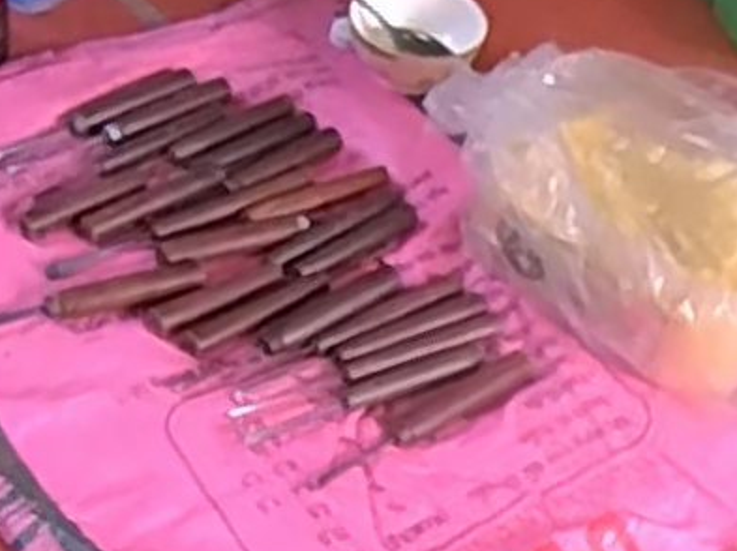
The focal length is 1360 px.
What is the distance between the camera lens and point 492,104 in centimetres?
89.8

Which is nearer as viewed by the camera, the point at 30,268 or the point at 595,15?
the point at 30,268

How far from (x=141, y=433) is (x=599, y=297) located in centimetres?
30.1

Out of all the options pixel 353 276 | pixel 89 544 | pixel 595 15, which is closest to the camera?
pixel 89 544

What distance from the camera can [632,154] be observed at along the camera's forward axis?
0.885 m

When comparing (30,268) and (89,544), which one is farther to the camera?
(30,268)

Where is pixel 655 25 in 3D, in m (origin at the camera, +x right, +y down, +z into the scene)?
(0.256, -0.224, 1.241)

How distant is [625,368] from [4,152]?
18.20 inches

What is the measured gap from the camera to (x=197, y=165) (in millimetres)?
988

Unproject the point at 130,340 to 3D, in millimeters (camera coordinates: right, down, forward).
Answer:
(-153, 42, 863)

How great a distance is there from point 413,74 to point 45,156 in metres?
0.290

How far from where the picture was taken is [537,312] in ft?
3.084

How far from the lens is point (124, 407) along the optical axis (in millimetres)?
830

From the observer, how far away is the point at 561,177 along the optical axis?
0.863 m

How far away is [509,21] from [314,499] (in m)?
0.572

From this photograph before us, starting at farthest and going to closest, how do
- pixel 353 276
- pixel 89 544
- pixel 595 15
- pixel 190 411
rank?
pixel 595 15 → pixel 353 276 → pixel 190 411 → pixel 89 544

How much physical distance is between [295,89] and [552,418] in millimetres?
347

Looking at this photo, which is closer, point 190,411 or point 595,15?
point 190,411

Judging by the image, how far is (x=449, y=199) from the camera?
1.004 metres

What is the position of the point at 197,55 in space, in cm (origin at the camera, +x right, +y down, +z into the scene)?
(-13.4, -17.3, 106.5)

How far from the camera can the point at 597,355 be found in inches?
36.12

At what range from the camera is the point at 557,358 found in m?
0.912

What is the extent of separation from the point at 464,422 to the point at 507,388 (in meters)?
0.042
